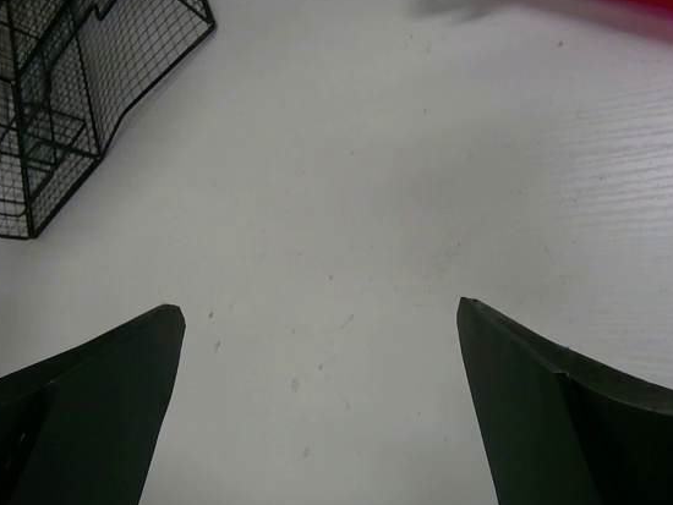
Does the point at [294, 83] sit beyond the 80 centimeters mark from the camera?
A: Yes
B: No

B: No

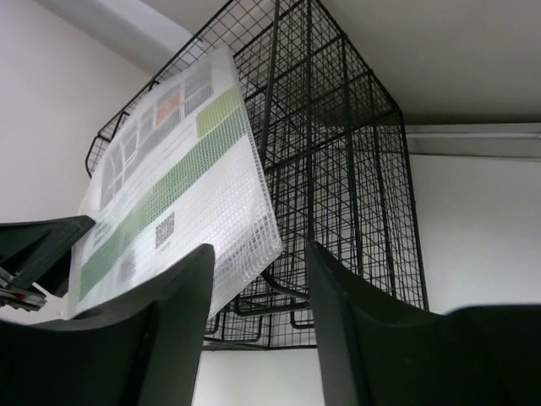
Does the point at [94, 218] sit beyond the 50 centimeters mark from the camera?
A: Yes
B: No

B: No

